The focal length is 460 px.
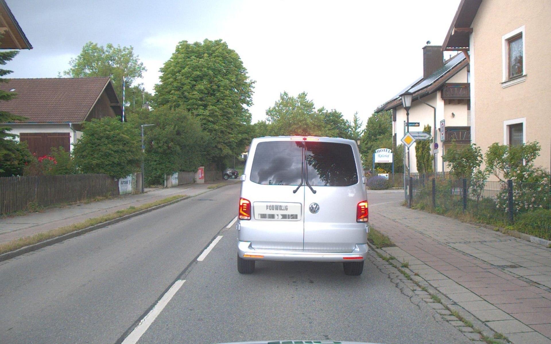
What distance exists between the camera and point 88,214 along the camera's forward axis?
48.2ft

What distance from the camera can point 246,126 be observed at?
159 feet

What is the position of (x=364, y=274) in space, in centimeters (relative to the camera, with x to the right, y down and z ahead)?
(109, 129, 594)

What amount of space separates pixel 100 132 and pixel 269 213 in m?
17.6

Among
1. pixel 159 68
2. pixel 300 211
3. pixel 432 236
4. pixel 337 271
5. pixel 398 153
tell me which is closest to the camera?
pixel 300 211

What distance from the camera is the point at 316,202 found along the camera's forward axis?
19.8 feet

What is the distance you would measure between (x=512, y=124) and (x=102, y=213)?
45.7 feet

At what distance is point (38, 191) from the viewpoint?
49.0 feet

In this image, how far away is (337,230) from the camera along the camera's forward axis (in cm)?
605

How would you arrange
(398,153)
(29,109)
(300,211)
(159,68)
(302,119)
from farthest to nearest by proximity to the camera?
(302,119), (159,68), (398,153), (29,109), (300,211)

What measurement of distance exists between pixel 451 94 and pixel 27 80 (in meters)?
35.7

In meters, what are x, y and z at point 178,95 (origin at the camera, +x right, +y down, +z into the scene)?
(-9.98, -6.89, 45.54)

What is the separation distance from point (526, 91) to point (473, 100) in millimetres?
3371

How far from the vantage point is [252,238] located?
6.08 metres

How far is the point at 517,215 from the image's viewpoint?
10756 millimetres

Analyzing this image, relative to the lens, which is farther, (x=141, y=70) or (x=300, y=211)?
(x=141, y=70)

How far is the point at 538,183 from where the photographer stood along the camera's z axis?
1097cm

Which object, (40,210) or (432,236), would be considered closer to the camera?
(432,236)

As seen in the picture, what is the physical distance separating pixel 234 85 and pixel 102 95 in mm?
13908

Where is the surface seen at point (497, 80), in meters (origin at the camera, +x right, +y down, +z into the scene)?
(7.75, -3.02, 16.51)

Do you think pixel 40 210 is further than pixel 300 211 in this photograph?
Yes

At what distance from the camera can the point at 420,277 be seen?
6669mm

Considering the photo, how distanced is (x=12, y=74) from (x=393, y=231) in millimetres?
12205
